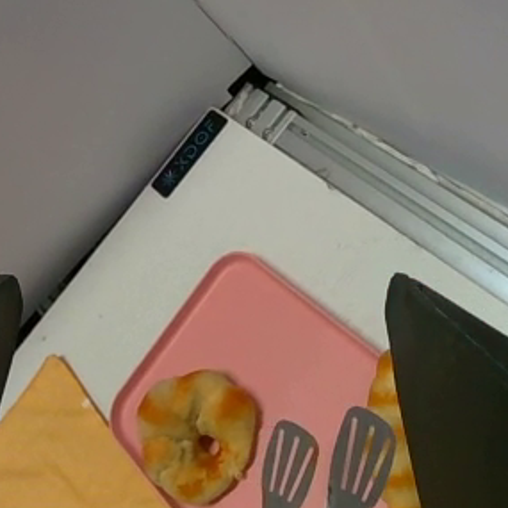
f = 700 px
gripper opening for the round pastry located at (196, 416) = 10.0 cm
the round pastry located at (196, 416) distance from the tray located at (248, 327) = 9.6 cm
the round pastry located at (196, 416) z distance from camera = 60.8 cm
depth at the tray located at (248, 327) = 65.3 cm
